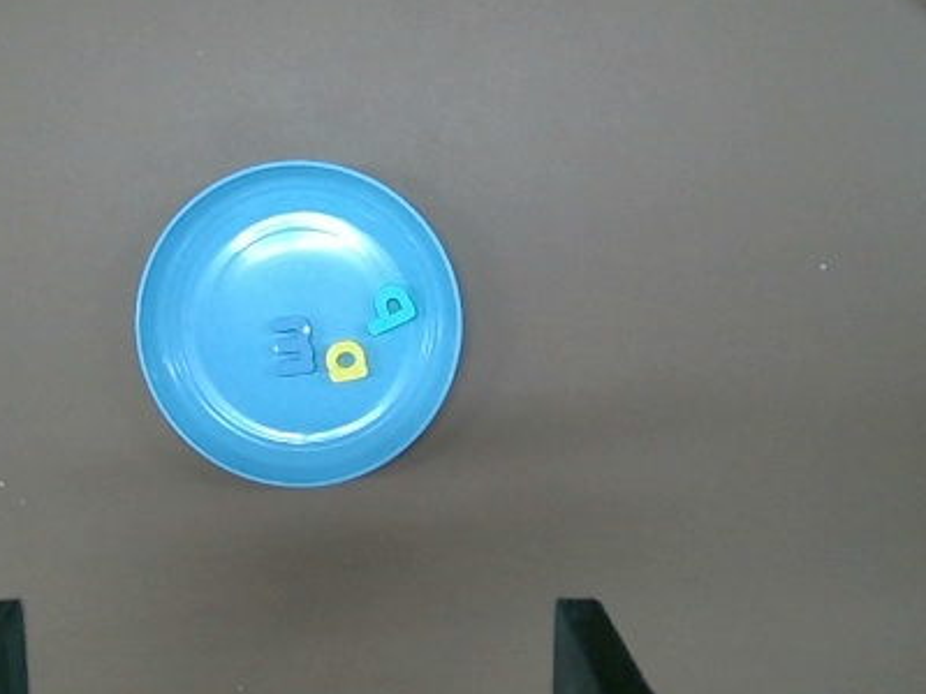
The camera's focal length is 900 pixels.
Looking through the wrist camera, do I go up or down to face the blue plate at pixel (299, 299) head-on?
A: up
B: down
A: up
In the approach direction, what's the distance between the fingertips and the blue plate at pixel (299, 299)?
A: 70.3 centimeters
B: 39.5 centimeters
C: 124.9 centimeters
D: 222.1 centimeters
B: 39.5 centimeters
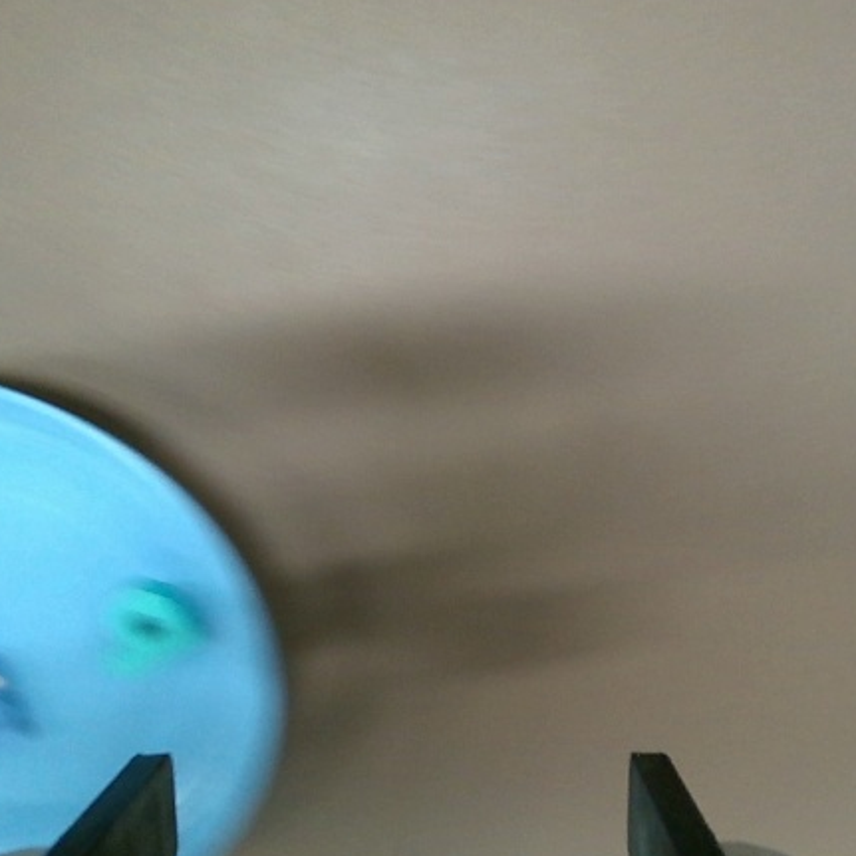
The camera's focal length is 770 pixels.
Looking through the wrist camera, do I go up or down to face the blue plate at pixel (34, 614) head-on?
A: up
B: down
A: up
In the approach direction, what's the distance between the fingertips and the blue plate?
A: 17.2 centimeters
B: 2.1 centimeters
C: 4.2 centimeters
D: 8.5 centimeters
D: 8.5 centimeters
